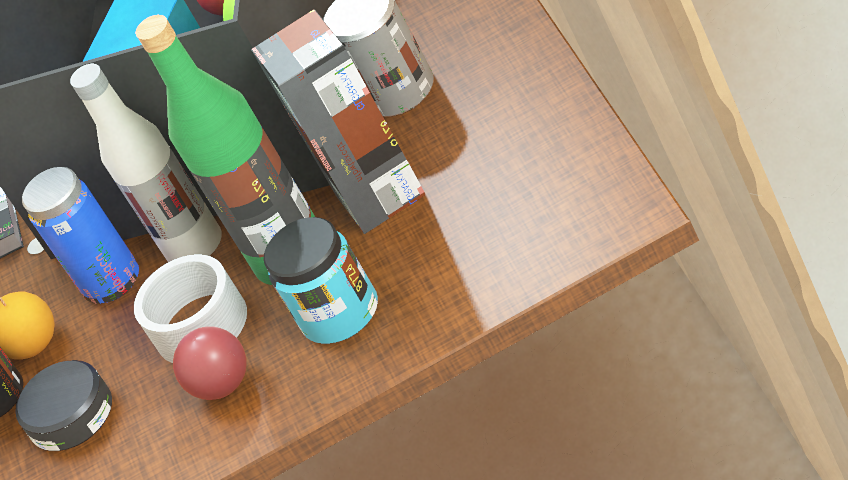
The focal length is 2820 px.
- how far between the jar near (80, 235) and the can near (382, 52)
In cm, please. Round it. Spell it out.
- thirty-three centimetres
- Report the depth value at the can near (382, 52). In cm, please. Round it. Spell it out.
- two hundred sixty-six centimetres
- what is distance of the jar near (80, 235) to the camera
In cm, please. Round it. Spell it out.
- two hundred sixty-two centimetres
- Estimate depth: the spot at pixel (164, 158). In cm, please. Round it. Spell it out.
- two hundred sixty-one centimetres
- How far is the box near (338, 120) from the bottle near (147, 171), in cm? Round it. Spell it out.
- nineteen centimetres
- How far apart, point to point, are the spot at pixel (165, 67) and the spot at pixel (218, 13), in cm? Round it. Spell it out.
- forty-four centimetres
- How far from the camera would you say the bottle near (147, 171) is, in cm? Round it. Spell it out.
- two hundred sixty centimetres
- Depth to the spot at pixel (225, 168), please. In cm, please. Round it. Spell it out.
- two hundred fifty-one centimetres
